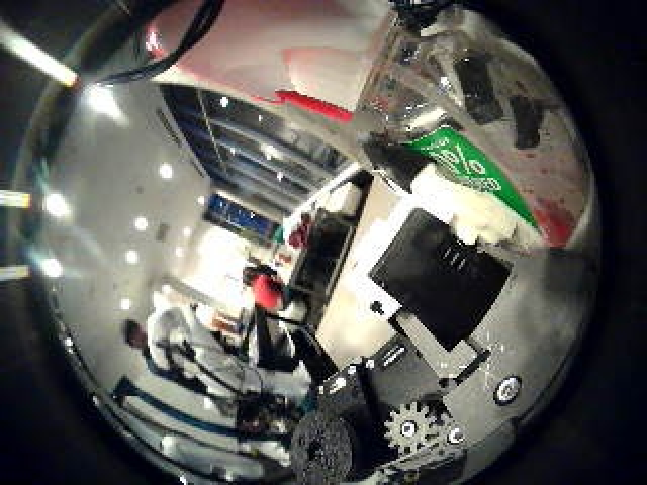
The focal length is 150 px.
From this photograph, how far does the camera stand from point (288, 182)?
4.69 m

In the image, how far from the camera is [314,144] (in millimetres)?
2730

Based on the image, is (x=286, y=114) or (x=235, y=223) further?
(x=235, y=223)

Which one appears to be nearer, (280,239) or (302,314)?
(302,314)

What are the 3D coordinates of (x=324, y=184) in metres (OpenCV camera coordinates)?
(0.070, -1.419, 3.835)

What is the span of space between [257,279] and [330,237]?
54.35 inches

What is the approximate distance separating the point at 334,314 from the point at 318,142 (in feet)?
9.78

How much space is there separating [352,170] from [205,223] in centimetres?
633.0

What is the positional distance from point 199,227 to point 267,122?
5376mm

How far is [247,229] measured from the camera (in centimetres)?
626.8

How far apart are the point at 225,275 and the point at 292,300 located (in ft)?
16.39

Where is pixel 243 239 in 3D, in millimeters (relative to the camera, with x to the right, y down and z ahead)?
(-3348, -12, 6151)

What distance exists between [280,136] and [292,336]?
11.068 ft

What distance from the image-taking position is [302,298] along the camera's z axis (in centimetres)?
235.9

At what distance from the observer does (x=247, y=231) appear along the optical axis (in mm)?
6275

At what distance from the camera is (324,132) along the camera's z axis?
1333 mm

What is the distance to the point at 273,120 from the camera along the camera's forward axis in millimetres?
2305

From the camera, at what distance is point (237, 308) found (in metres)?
5.75

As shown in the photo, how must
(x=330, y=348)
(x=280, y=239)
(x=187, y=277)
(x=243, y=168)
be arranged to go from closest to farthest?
(x=330, y=348) < (x=280, y=239) < (x=243, y=168) < (x=187, y=277)

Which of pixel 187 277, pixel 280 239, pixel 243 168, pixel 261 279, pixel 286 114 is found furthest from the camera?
pixel 187 277

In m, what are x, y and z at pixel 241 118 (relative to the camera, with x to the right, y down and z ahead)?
(-1.613, -2.450, 2.334)

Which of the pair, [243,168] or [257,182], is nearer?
[243,168]

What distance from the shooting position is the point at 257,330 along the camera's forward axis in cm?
92.0
